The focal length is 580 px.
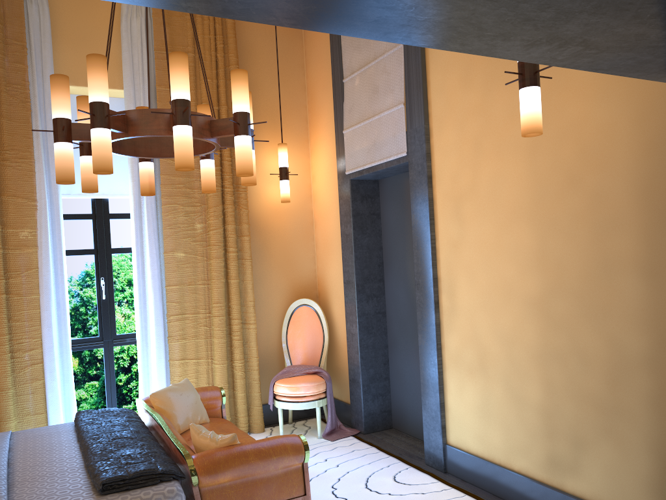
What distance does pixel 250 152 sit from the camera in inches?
115

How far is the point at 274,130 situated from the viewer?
542 centimetres

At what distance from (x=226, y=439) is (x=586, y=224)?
6.79 ft

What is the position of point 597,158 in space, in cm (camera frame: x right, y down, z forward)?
(128, -50, 279)

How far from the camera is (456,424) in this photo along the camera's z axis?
3841 mm

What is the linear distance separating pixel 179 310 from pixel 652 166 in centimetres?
364

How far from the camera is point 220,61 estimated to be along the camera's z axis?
4.99 metres

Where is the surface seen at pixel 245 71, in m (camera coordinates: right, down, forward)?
(-0.44, -0.96, 2.92)

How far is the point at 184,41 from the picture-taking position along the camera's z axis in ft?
16.1

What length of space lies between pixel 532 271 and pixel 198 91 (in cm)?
324

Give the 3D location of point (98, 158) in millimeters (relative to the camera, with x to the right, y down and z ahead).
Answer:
(-1053, -465, 2590)

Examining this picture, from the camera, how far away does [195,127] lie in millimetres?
2886

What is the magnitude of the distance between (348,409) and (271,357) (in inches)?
33.6

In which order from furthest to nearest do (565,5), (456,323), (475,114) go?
(456,323), (475,114), (565,5)

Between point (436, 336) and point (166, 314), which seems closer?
point (436, 336)

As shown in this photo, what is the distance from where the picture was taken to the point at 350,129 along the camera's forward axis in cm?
476

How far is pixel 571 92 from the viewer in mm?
2900

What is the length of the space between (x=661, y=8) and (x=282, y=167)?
3.93 metres

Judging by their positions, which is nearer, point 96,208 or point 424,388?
point 424,388

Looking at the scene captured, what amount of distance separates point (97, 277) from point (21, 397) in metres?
1.12

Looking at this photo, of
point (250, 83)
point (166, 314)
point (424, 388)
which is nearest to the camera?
point (424, 388)

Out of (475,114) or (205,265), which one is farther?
(205,265)

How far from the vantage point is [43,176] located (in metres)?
4.38
